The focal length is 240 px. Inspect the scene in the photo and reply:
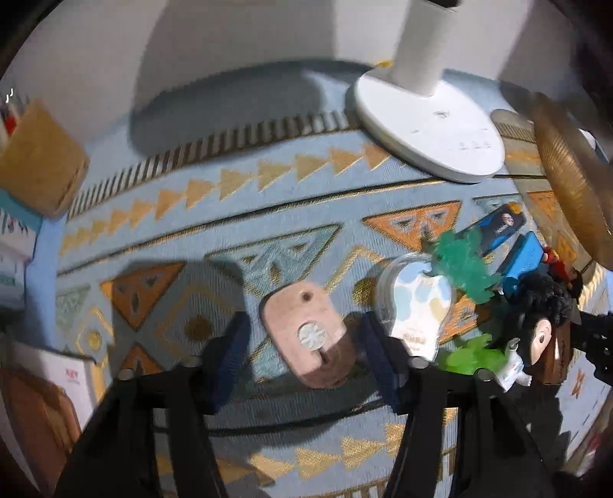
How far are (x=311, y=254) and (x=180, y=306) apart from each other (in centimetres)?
8.7

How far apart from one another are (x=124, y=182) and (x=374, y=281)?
221mm

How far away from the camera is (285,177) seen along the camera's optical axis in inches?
6.10

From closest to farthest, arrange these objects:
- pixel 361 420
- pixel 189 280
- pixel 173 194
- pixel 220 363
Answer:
pixel 220 363 < pixel 361 420 < pixel 189 280 < pixel 173 194

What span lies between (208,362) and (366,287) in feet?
0.307

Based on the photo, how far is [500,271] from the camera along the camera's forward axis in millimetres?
129

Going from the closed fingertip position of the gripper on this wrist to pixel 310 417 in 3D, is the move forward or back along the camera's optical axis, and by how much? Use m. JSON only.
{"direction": "back", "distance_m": 0.022}

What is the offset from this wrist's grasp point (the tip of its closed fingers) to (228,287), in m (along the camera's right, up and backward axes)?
(-0.044, 0.016, -0.002)

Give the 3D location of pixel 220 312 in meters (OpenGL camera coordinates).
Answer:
(-0.048, -0.033, -0.128)

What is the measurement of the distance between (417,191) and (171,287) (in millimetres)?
180

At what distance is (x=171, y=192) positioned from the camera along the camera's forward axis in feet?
0.508

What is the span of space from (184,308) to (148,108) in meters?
0.232

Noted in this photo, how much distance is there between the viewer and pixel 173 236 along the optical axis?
0.469ft

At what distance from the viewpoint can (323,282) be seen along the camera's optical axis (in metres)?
0.132

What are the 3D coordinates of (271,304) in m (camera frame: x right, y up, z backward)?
(-0.017, -0.026, -0.121)

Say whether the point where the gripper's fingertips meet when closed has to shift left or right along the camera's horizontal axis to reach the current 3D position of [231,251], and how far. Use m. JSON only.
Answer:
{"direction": "left", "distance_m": 0.044}

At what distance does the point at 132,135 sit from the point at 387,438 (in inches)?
13.65

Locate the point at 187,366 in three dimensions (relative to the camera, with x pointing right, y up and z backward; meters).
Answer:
(-0.039, -0.037, -0.066)

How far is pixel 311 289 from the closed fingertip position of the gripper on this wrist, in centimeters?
1.8

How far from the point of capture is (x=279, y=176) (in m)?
0.156

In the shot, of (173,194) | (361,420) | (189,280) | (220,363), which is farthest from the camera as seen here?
(173,194)

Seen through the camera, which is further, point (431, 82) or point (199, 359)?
point (431, 82)

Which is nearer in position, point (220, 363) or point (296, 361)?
point (220, 363)

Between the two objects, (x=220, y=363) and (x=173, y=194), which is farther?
(x=173, y=194)

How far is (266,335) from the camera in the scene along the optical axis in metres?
0.124

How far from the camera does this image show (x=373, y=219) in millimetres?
144

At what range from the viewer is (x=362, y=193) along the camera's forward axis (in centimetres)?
15.0
